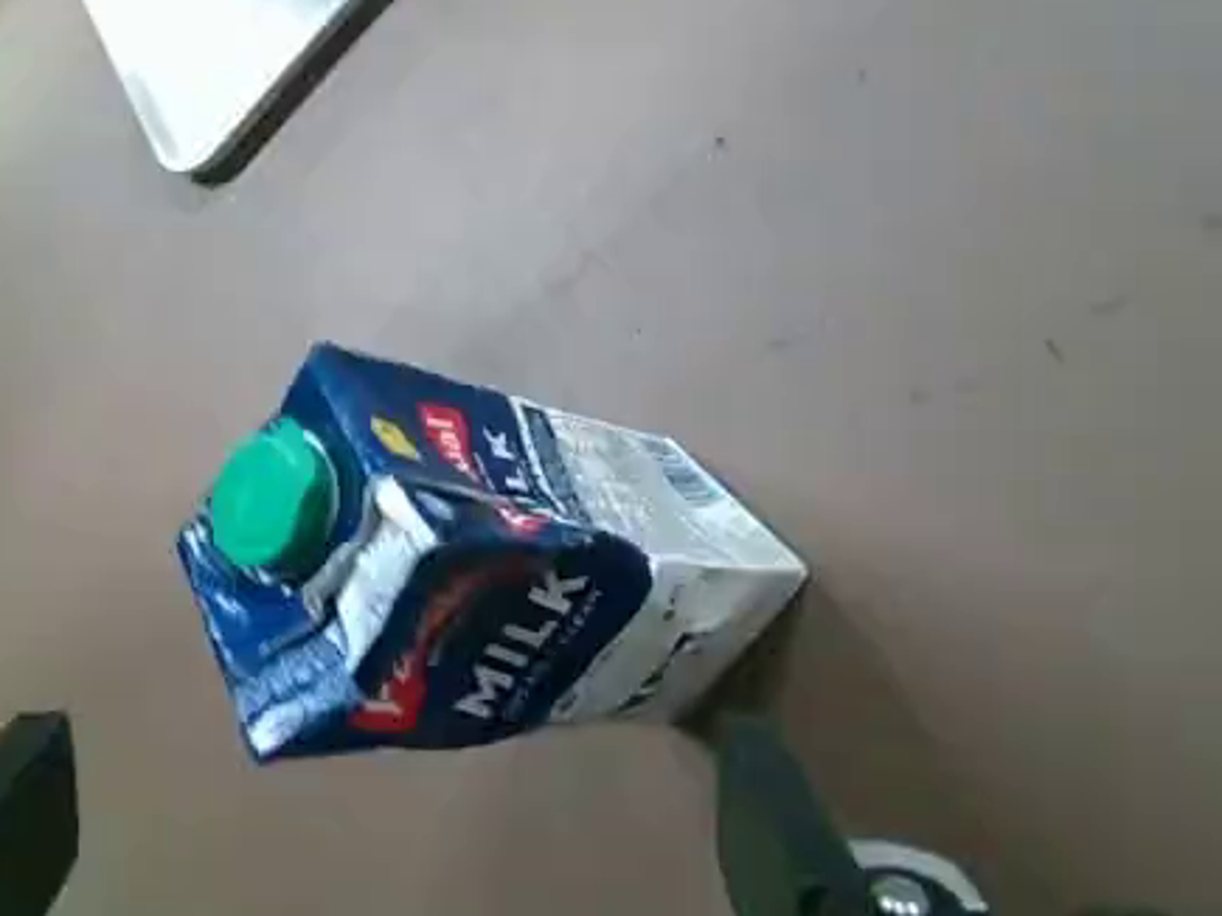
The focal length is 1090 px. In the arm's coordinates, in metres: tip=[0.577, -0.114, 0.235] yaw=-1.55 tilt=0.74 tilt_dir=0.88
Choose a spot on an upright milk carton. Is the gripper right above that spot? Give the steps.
Upright milk carton: at (473, 580)
Where the gripper would land: (869, 720)
Offset right in the picture: about -0.030 m
Offset up in the picture: about 0.029 m
Picture right, in the arm's axes = (cos(yaw), sin(yaw)) = (cos(-1.55), sin(-1.55)) = (0.021, -1.000)
Picture up, in the arm's axes = (-sin(yaw), cos(yaw)) = (1.000, 0.021)
Move = offset right * picture right + offset up * picture up = -0.030 * (0.021, -1.000) + 0.029 * (1.000, 0.021) = (0.028, 0.031) m
Goal = tip + move = (0.577, -0.114) + (0.028, 0.031) = (0.605, -0.083) m
Length of the move = sqrt(0.028^2 + 0.031^2) = 0.042 m
Lined up (within 0.02 m)? 0.042 >= 0.02, so no
